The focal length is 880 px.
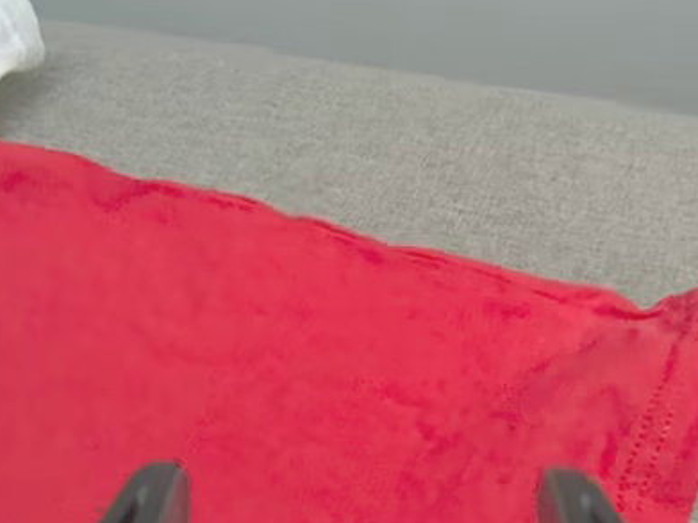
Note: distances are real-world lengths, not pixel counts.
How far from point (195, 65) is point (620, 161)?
18.0 centimetres

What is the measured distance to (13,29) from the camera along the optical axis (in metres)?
0.359

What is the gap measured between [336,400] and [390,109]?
0.152 m

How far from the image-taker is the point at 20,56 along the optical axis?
35.8cm

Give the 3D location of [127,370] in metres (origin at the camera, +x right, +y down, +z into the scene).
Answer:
(-0.065, 0.032, 0.256)

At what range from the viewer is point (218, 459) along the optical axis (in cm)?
23.1

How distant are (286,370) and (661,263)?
0.414ft

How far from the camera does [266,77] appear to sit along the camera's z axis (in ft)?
1.249

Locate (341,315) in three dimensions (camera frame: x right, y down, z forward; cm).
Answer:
(-0.2, 1.7, 26.6)

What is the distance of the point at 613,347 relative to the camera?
23.8 centimetres

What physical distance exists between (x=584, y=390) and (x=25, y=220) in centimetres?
19.3

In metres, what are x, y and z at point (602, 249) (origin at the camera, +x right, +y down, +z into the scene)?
(0.082, -0.003, 0.292)

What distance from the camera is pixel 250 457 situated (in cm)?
23.2

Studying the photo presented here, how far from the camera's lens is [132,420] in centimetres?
24.3

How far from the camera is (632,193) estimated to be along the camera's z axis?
1.029ft

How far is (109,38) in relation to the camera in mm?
411

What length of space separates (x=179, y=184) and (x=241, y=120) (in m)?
0.046
